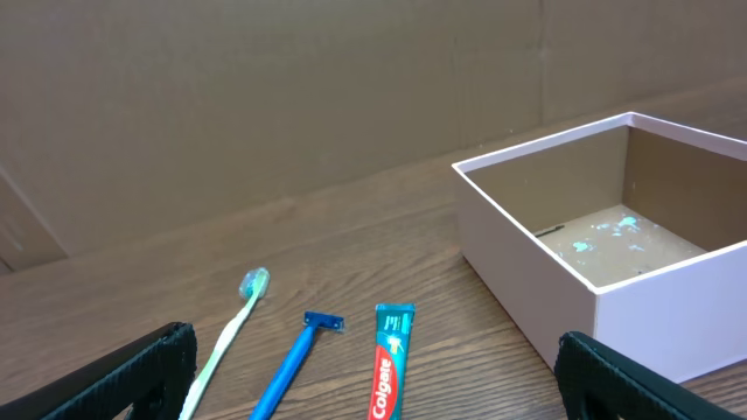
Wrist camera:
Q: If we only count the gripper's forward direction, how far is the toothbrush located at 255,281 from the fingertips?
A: The toothbrush located at 255,281: 0.268 m.
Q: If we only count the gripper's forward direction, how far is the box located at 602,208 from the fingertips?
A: The box located at 602,208: 0.295 m.
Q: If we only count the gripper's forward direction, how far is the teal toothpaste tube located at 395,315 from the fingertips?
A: The teal toothpaste tube located at 395,315: 0.187 m.
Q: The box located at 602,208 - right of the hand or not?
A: Yes
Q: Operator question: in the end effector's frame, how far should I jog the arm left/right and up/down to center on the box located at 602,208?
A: The in-plane displacement from the gripper axis to the box located at 602,208 amounts to 0.245 m to the right and 0.103 m down.
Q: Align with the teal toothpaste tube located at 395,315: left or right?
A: Right, that's it.
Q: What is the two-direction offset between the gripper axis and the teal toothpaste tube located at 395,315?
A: Go 0.018 m to the right and 0.155 m down.
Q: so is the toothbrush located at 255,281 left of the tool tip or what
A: Yes
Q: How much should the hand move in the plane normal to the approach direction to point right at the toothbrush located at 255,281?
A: To center the toothbrush located at 255,281 on the tool axis, the gripper moves 0.132 m to the left and 0.180 m down.
